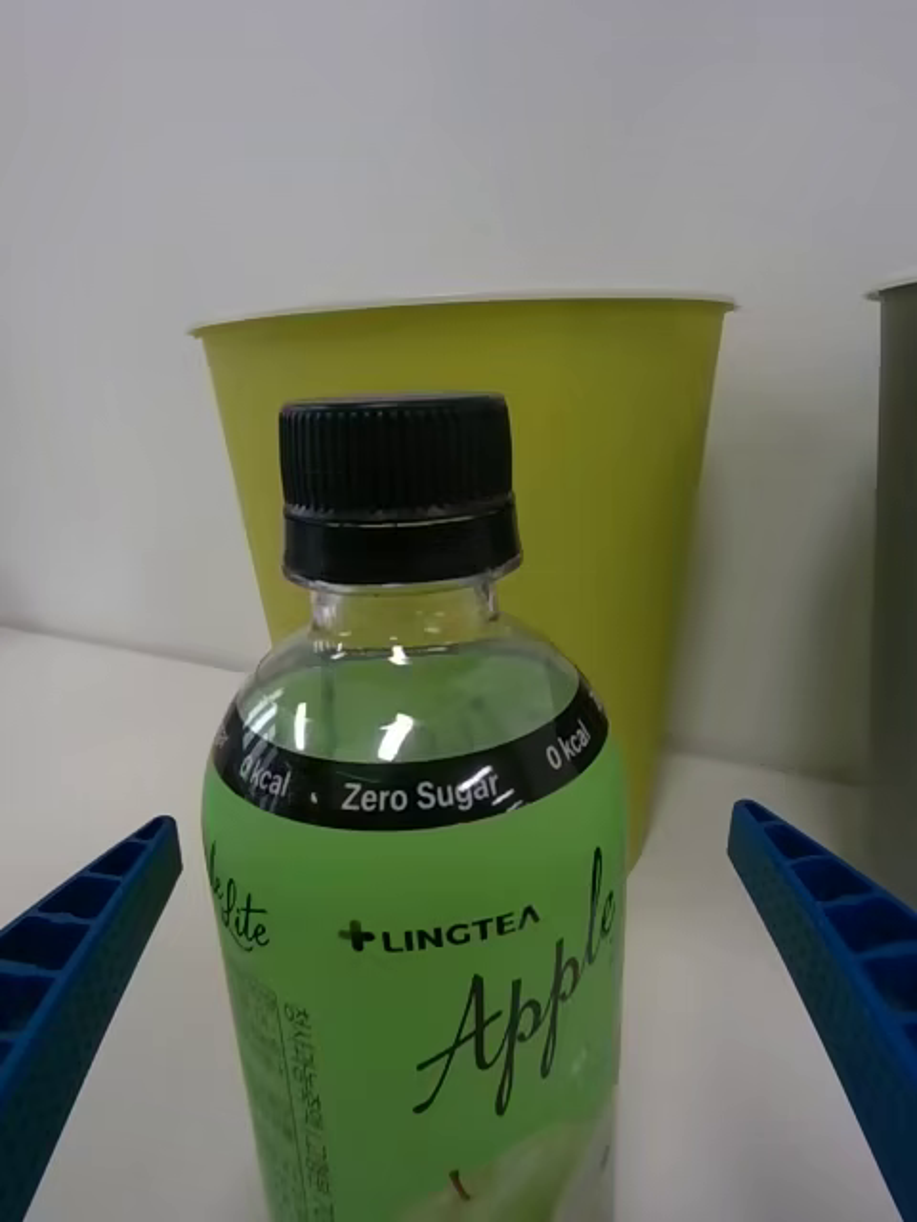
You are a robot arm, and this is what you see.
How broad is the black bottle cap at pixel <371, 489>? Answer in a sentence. Side to side, the width of the black bottle cap at pixel <371, 489> is about 2.9 centimeters.
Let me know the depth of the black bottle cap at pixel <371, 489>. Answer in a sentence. In this image, the depth of the black bottle cap at pixel <371, 489> is roughly 8.8 centimeters.
